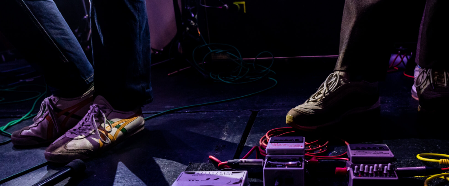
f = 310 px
Q1. How wide do my fingers need to spread to hold the scuffed shoe located at (95, 132)? I need it in centimeters.
A1. 11.0 cm

Q2. How wide do my fingers need to spread to hold the brown suede sneaker located at (334, 103)? I need it in centimeters.
A2. 11.2 cm

Q3. In the real world, how long is the sneaker sole located at (82, 156)? I need it in centimeters.
A3. 25.9 cm

Q4. How long would the brown suede sneaker located at (334, 103) be if I held it up to a ruler? I need it in centimeters.
A4. 25.6 cm

Q5. Estimate the camera's range to the brown suede sneaker located at (334, 103). I need it in centimeters.
A5. 81.4 cm

Q6. Tell me how long the scuffed shoe located at (95, 132) is, end to end. I need it in centimeters.
A6. 29.1 cm

